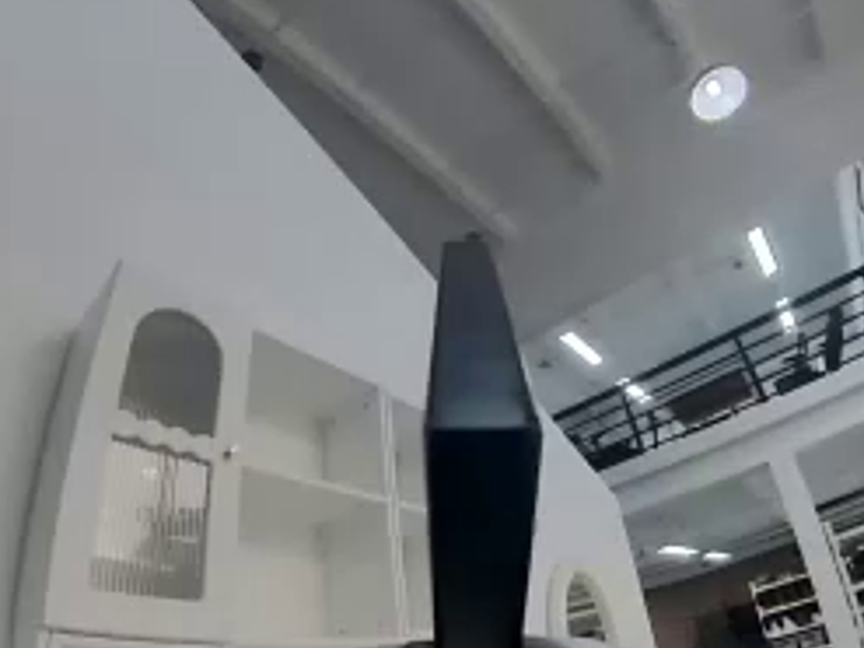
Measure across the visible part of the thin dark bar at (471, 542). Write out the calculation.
Actual size ≈ 1.7 cm
Endpoints: (432, 542), (533, 542)
Size in pixels = 533 - 432 = 101 px
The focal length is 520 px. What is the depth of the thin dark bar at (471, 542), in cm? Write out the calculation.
Depth = focal length · actual size / size in pixels = 520 · 1.7 / 101 = 8.8 cm
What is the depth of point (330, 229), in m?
1.841
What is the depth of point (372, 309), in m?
1.847
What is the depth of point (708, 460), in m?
4.436
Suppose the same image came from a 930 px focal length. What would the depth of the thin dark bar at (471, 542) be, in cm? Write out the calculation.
Depth = focal length · actual size / size in pixels = 930 · 1.7 / 101 = 15.7 cm
